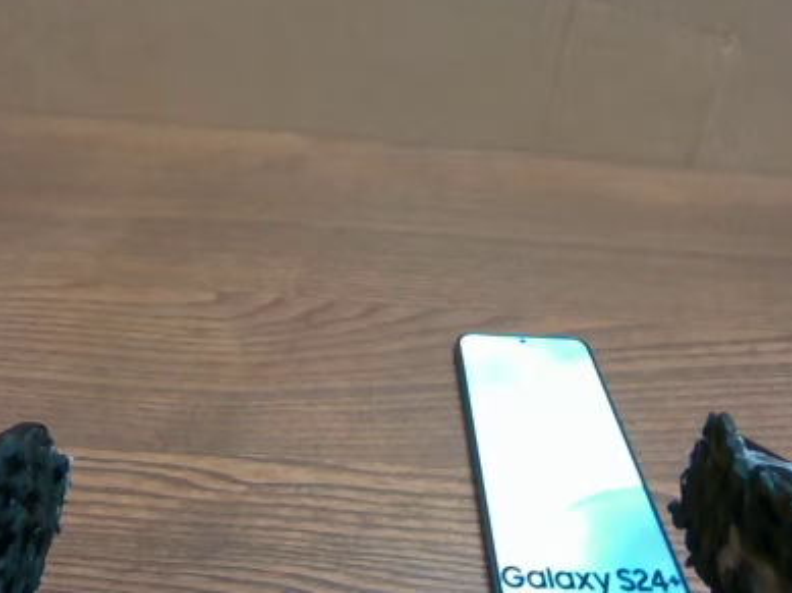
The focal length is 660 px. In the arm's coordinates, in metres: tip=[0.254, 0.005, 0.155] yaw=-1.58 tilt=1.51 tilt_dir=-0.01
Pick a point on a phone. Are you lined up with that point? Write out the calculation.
Phone: pixel (575, 532)
Where the gripper would land if lowered vertically: below the image
Gap right in the image ≈ 0.095 m
Gap up in the image ≈ 0.106 m
Image right, in the arm's axes = (cos(yaw), sin(yaw)) = (cos(-1.58), sin(-1.58)) = (-0.009, -1.000)
Image up, in the arm's axes = (-sin(yaw), cos(yaw)) = (1.000, -0.009)
Move = gap right * image right + gap up * image up = 0.095 * (-0.009, -1.000) + 0.106 * (1.000, -0.009) = (0.105, -0.096) m
New position = tip + move = (0.254, 0.005) + (0.105, -0.096) = (0.359, -0.091) m
Distance to move = sqrt(0.105^2 + (-0.096)^2) = 0.142 m
Lined up (within 0.02 m)? 0.142 >= 0.02, so no
